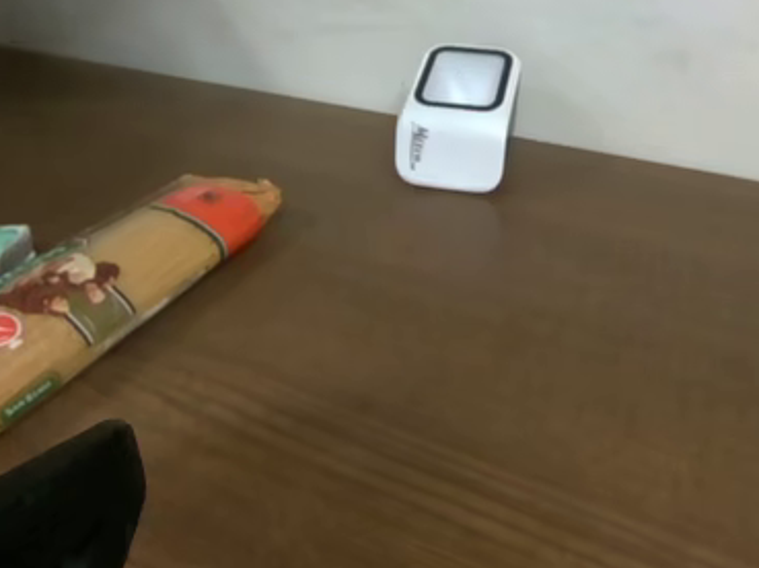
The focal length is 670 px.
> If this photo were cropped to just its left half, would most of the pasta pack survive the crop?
Yes.
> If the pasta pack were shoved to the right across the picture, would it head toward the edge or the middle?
The middle.
